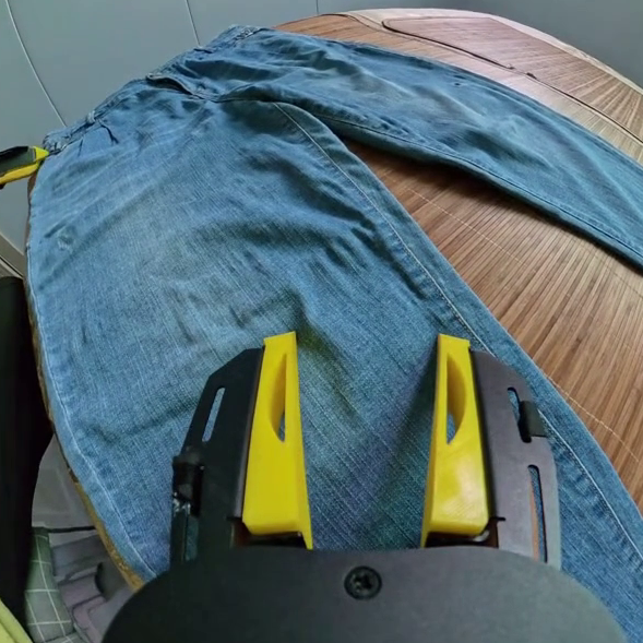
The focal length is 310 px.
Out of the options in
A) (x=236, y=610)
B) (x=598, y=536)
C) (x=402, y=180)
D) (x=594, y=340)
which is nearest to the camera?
(x=236, y=610)

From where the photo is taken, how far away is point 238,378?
0.323 feet

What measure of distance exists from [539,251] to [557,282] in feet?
0.093

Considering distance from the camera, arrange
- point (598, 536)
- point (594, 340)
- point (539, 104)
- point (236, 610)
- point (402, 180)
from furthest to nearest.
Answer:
point (539, 104), point (402, 180), point (594, 340), point (598, 536), point (236, 610)

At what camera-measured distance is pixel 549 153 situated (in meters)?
0.248

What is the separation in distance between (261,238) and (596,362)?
0.818 ft

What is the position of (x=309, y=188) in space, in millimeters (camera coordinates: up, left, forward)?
(107, 12, 237)

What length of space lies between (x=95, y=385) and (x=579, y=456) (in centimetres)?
31.0

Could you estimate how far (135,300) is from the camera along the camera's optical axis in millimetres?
209

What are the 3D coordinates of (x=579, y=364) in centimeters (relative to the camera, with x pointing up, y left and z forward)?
(-2.4, -16.3, 15.0)

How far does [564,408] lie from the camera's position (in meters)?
0.135

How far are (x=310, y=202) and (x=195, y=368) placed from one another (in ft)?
0.481

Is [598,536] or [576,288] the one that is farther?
[576,288]

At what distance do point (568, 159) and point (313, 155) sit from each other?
273mm

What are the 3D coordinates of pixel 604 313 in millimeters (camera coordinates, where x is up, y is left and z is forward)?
(11, -203, 162)

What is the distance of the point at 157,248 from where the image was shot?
232mm

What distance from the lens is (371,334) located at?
174 mm

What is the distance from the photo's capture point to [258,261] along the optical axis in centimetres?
21.0

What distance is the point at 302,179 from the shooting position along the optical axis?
9.49 inches

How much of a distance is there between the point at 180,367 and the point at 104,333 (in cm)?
8.1

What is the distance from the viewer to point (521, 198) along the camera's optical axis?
21.2 cm

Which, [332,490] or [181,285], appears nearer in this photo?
[332,490]

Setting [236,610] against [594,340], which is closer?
[236,610]
